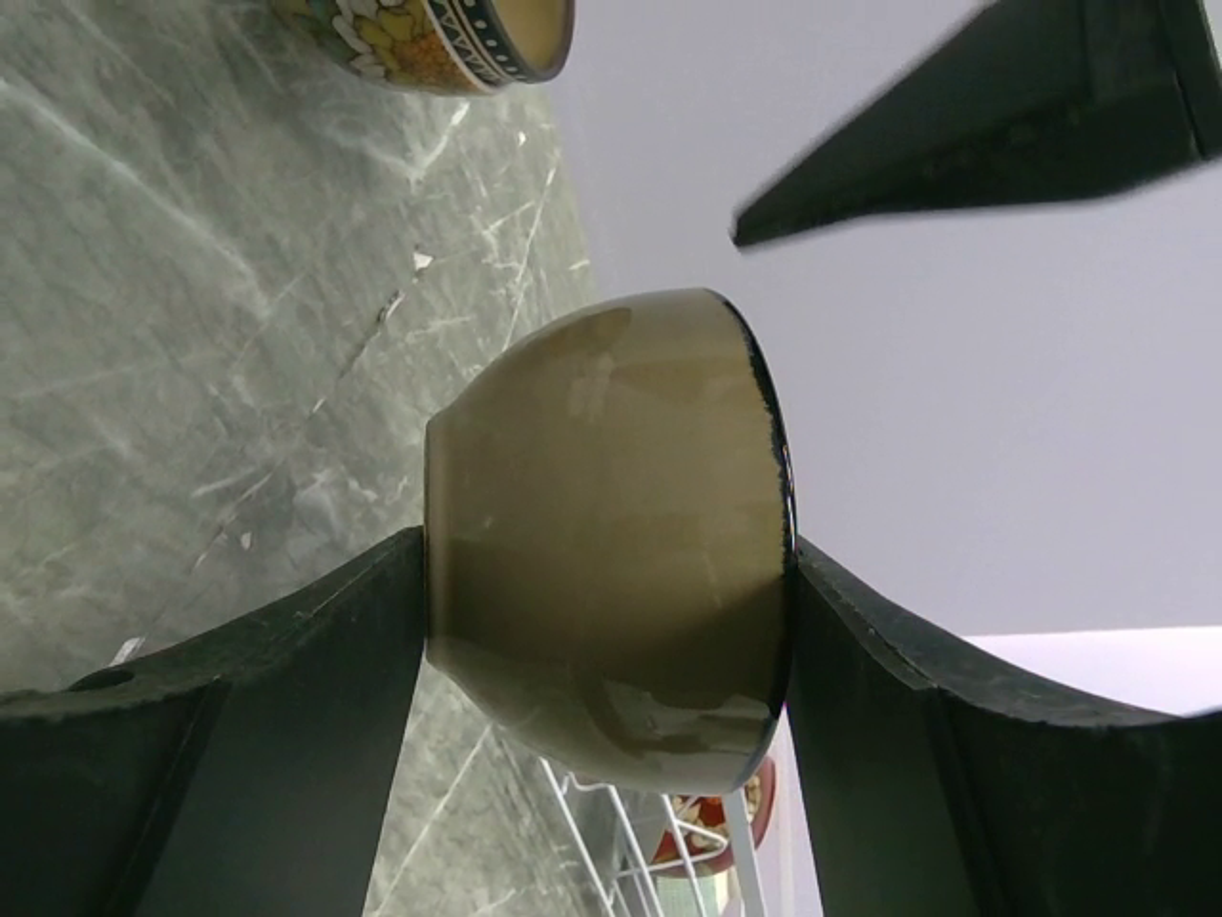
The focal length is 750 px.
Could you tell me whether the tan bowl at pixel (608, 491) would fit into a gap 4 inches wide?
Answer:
Yes.
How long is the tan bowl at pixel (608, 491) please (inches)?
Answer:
3.6 inches.
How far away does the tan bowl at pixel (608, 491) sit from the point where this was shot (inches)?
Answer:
4.9 inches.
